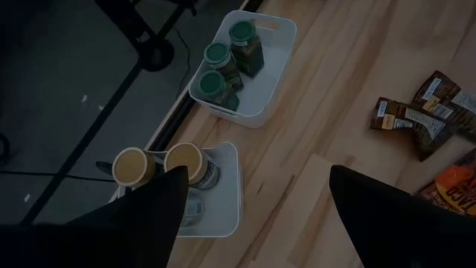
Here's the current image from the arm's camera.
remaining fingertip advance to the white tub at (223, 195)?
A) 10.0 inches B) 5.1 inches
A) 10.0 inches
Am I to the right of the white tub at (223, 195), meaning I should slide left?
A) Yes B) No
A) Yes
